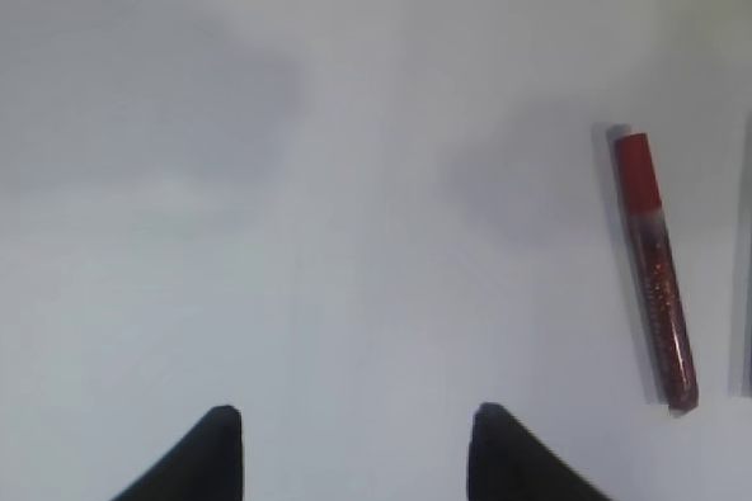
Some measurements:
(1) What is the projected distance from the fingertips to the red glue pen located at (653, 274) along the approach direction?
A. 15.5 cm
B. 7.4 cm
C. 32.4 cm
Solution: A
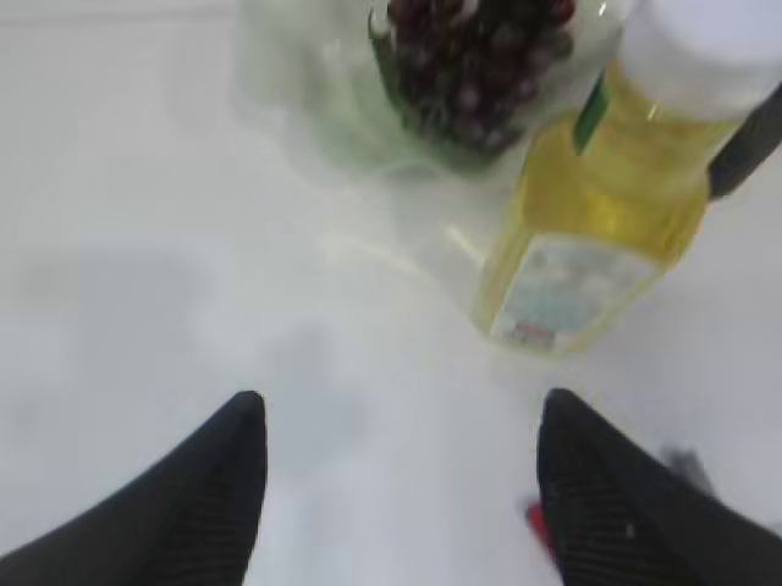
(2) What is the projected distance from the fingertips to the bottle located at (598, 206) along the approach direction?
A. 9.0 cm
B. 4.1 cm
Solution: A
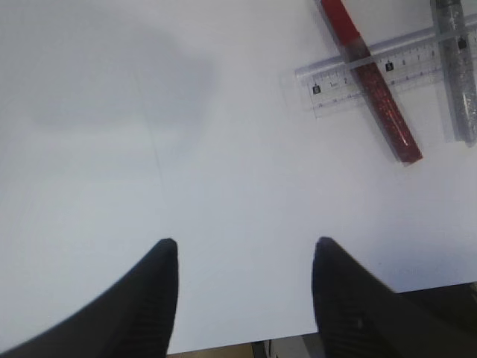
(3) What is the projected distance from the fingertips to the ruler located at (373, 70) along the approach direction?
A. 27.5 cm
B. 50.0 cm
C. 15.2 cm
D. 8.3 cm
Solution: C
